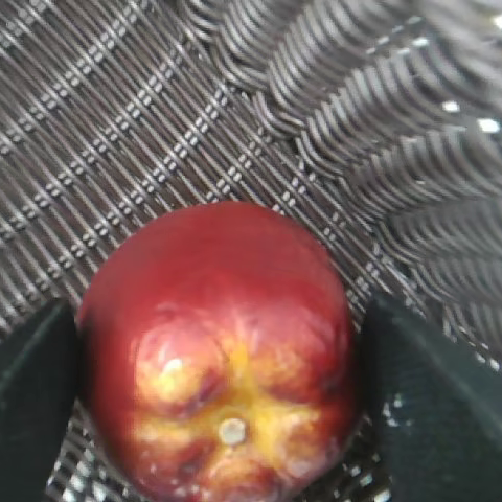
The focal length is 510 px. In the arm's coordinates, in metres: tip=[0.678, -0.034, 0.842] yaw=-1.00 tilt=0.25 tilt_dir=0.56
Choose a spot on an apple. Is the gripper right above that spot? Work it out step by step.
Apple: at (219, 360)
Where the gripper would land: (222, 339)
Offset right in the picture ≈ -0.001 m
Offset up in the picture ≈ 0.006 m, ignoring height (the point only appears below the landing spot because of the viewpoint)
Picture right, in the arm's axes = (cos(yaw), sin(yaw)) = (cos(-1.00), sin(-1.00)) = (0.540, -0.841)
Picture up, in the arm's axes = (-sin(yaw), cos(yaw)) = (0.841, 0.540)
Move = offset right · picture right + offset up · picture up = -0.001 · (0.540, -0.841) + 0.006 · (0.841, 0.540) = (0.005, 0.004) m
Target = tip + move = (0.678, -0.034) + (0.005, 0.004) = (0.683, -0.030) m
Distance to move = √(0.005² + 0.004²) = 0.006 m
Lined up (within 0.02 m)? 0.006 < 0.02, so yes
